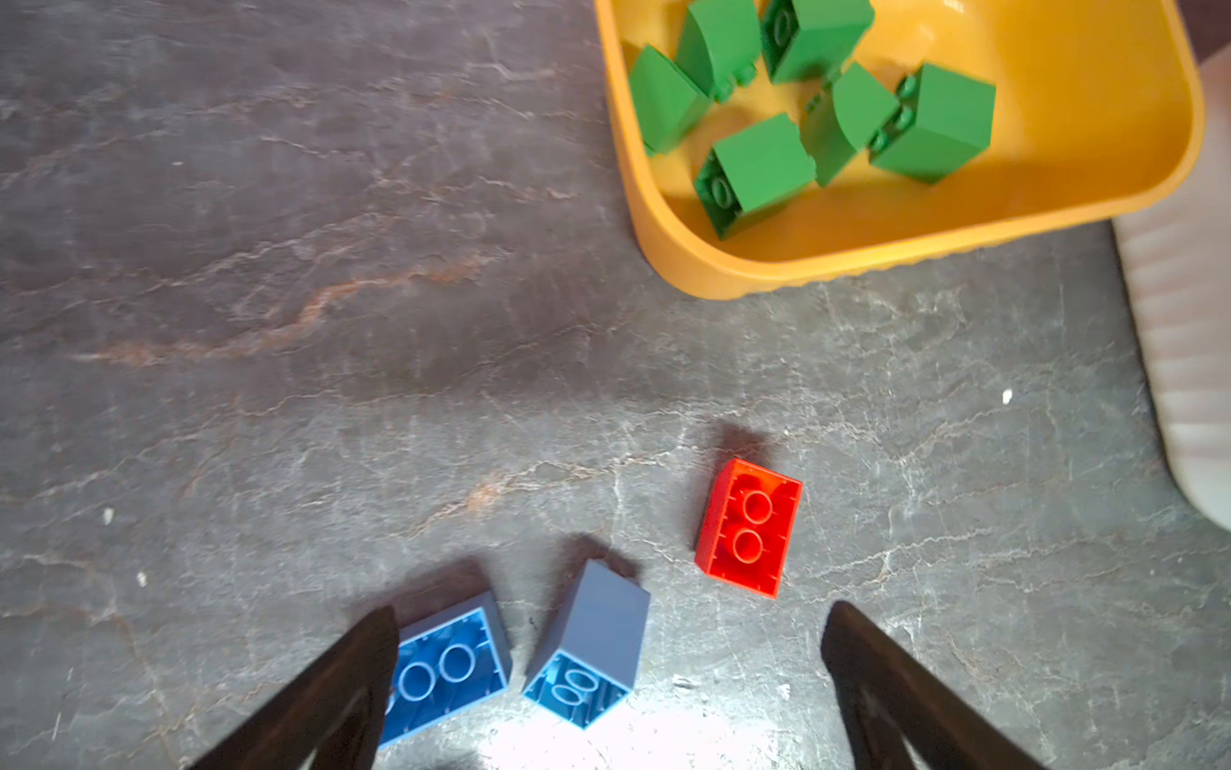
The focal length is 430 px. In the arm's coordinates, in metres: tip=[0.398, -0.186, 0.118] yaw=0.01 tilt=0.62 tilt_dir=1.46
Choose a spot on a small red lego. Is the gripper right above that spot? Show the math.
Small red lego: pixel (748, 527)
Going straight down, the gripper lands at: (586, 535)
Offset right in the image ≈ 0.070 m
Offset up in the image ≈ 0.005 m
Image right, in the arm's axes = (cos(yaw), sin(yaw)) = (cos(0.01), sin(0.01)) = (1.000, 0.010)
Image up, in the arm's axes = (-sin(yaw), cos(yaw)) = (-0.010, 1.000)
Move = offset right × image right + offset up × image up = 0.070 × (1.000, 0.010) + 0.005 × (-0.010, 1.000) = (0.070, 0.006) m
Target = tip + move = (0.398, -0.186) + (0.070, 0.006) = (0.468, -0.180) m
Length of the move = √(0.070² + 0.006²) = 0.070 m
Lined up (within 0.02 m)? 0.070 ≥ 0.02, so no
